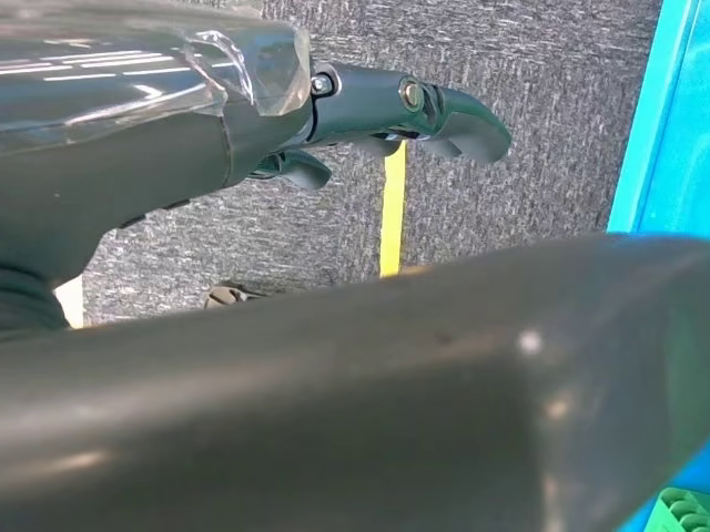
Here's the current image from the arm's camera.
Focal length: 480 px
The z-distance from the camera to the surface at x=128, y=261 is 54 centimeters.
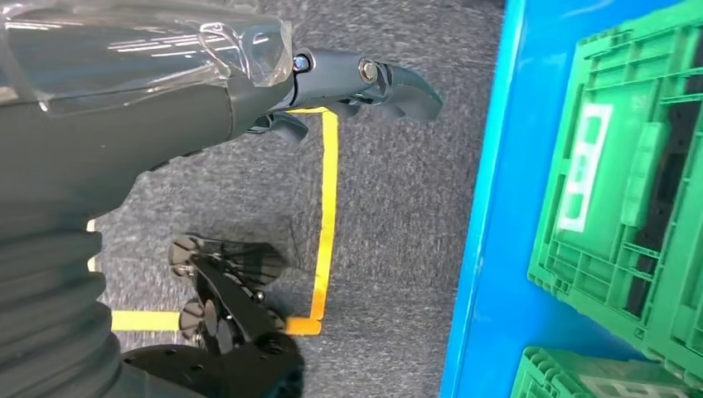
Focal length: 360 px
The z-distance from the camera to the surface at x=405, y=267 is 59 centimeters.
